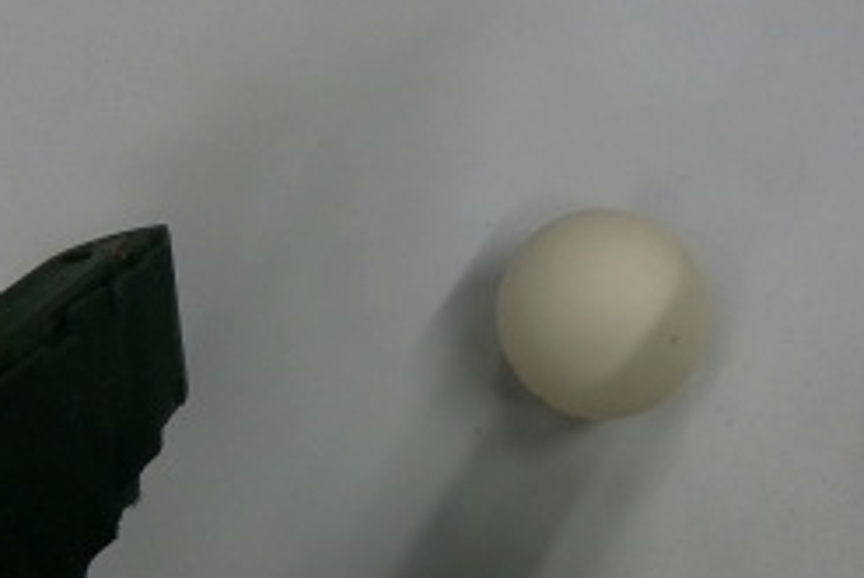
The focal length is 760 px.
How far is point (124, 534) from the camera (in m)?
0.144
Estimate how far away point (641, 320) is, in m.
0.129
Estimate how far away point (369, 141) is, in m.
0.178
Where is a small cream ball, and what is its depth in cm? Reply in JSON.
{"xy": [599, 313], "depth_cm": 12.9}
